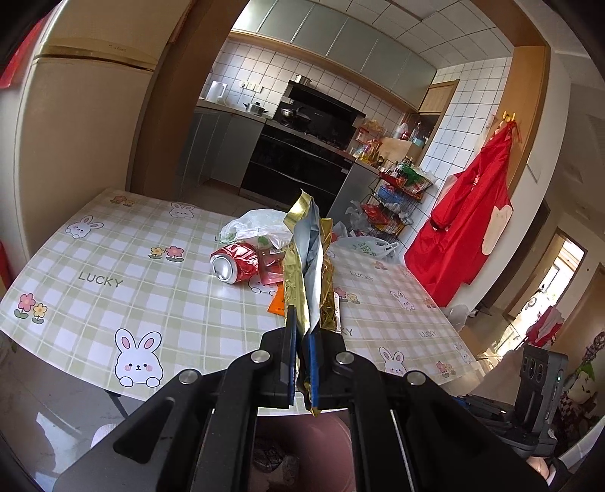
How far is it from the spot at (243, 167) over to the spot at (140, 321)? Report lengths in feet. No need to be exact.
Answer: Roughly 7 feet.
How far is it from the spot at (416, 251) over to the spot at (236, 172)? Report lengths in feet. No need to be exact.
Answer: Roughly 6 feet.
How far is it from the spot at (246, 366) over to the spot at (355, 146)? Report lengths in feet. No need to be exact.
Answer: Roughly 9 feet.
